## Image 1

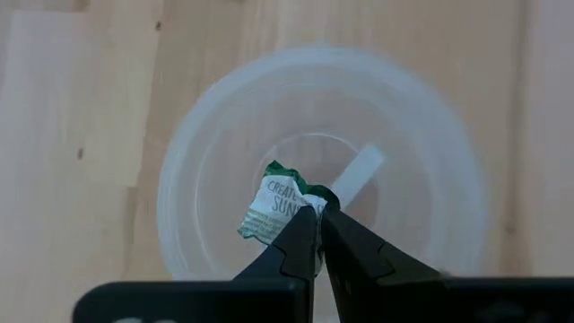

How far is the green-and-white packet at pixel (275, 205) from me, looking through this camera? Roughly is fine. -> 4 inches.
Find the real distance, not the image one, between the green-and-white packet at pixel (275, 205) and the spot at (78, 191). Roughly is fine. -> 5 inches.
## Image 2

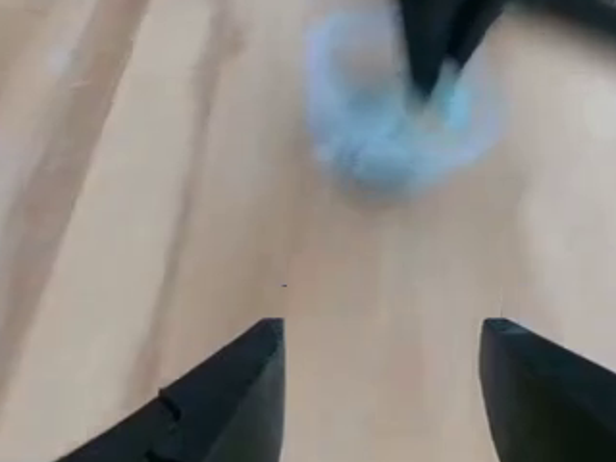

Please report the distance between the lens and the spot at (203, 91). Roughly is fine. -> 13 inches.
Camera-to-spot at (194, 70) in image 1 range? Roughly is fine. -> 6 inches.
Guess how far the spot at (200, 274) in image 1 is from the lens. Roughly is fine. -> 6 inches.
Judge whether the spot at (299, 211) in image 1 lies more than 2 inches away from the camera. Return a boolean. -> True
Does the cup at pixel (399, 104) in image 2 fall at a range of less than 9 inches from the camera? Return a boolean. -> False
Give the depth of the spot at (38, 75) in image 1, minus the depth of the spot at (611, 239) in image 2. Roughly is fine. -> -8 inches.
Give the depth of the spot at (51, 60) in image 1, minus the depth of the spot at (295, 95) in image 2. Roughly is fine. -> -7 inches.
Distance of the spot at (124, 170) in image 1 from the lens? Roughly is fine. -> 6 inches.
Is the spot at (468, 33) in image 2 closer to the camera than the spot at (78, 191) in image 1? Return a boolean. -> False
